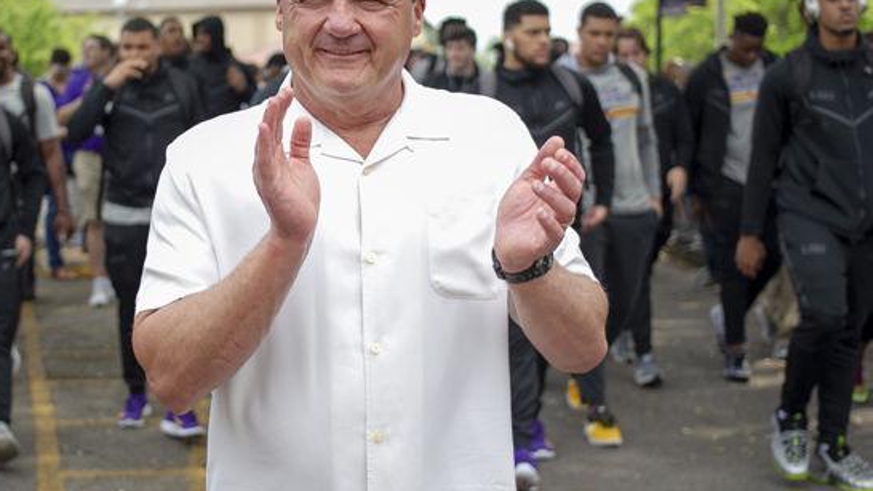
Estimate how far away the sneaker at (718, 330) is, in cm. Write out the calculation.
Edges: (714, 304), (721, 352)
Real size across the view ≈ 31.4 cm
Apparent size = √((721 - 714)² + (352 - 304)²) = 49 px
Focal length ≈ 1280 px
Distance = focal length · real size / apparent size = 1280 · 31.4 / 49 = 820.2 cm
